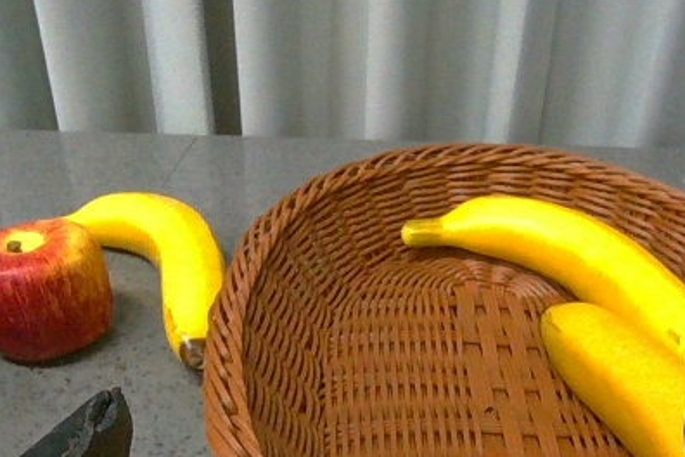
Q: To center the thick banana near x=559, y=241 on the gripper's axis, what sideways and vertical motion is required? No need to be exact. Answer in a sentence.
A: Aligning the claw with the thick banana near x=559, y=241 in the gripper's frame takes 12 centimeters to the right and 12 centimeters down.
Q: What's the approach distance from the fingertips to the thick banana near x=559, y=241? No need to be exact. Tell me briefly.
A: 25 centimeters from the fingertips.
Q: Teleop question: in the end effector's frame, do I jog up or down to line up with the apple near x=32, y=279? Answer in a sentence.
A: In the tool frame, the vertical direction toward the apple near x=32, y=279 is down.
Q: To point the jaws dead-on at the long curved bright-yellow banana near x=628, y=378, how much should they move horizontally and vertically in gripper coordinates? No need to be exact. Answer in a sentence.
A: You'd move 11 centimeters to the right and 12 centimeters down.
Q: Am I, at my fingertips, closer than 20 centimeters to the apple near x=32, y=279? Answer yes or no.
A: no
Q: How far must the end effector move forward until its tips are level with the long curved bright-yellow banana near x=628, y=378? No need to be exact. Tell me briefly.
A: 14 centimeters in the pointing direction.
